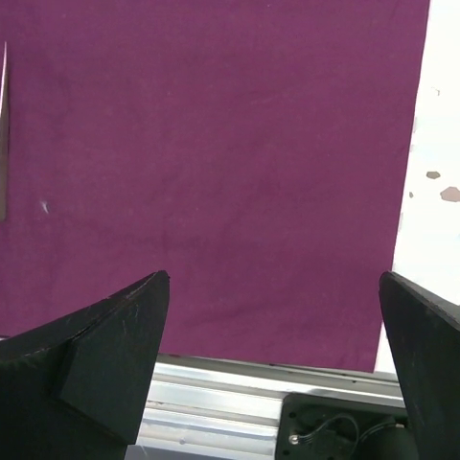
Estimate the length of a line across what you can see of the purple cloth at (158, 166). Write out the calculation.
Real span ≈ 30.0 cm
Edge pixels: (11, 154), (401, 186)
Apparent span = √((401 − 11)² + (186 − 154)²) = 391 px
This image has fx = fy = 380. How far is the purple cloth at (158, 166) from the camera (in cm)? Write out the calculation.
Depth = focal length × real span ÷ apparent span = 380 × 30.0 ÷ 391 = 29.2 cm
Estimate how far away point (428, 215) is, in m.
0.288
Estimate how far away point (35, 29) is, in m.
0.265
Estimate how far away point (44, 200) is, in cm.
29.5
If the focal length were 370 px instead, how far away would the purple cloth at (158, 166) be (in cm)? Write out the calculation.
Depth = focal length × real span ÷ apparent span = 370 × 30.0 ÷ 391 = 28.4 cm
